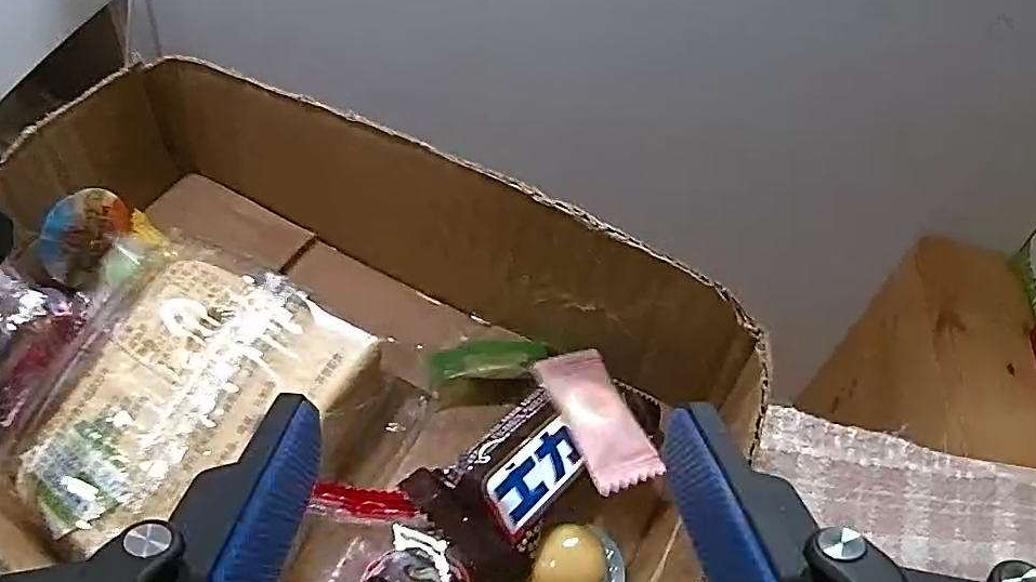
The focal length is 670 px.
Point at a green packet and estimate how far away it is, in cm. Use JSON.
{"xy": [486, 358], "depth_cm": 21.5}
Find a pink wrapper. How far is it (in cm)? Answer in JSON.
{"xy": [619, 455], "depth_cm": 17.6}
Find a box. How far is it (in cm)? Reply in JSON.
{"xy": [427, 251], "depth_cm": 23.5}
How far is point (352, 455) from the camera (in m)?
0.200
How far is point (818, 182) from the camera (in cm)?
63.2
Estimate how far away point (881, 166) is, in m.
0.596
